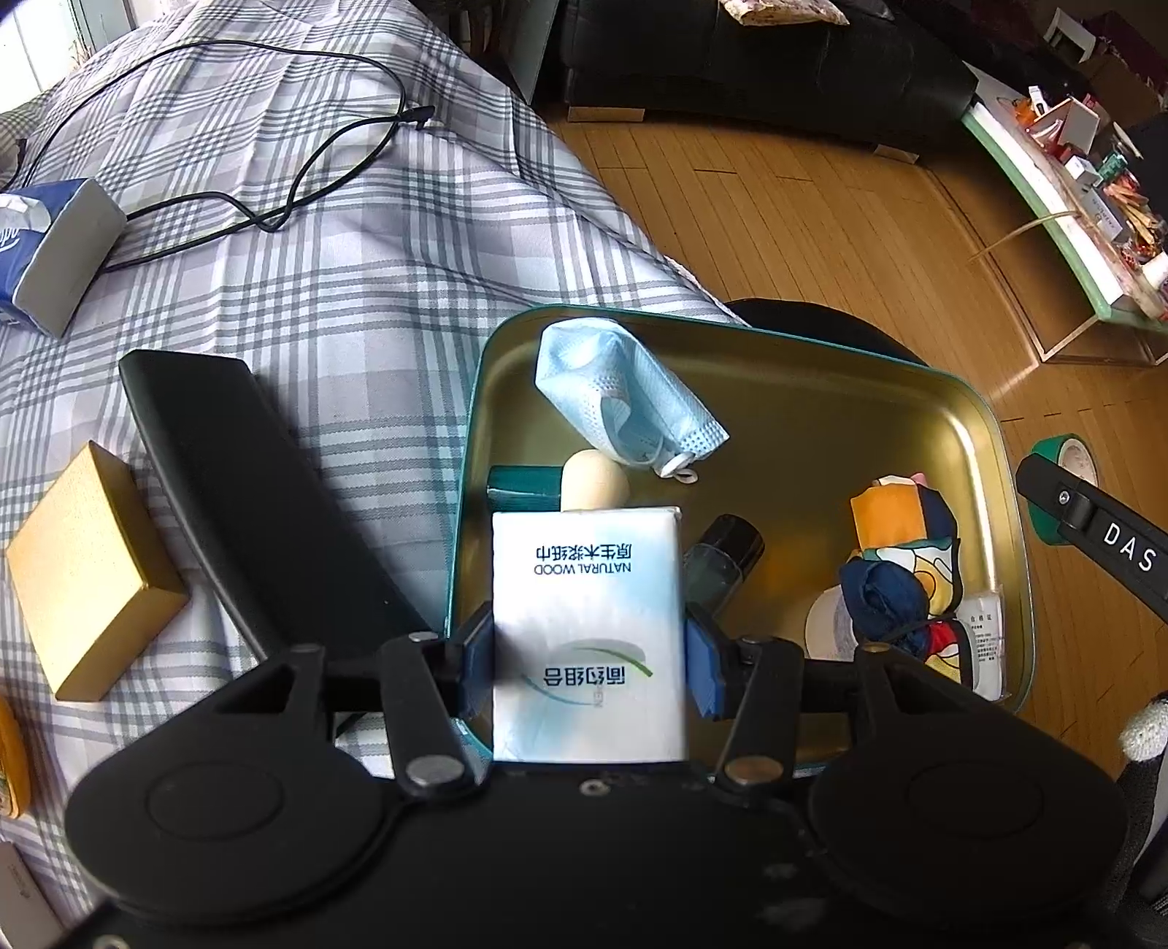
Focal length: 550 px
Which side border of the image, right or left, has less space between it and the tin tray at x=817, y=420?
right
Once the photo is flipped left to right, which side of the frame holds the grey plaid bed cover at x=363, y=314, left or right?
right
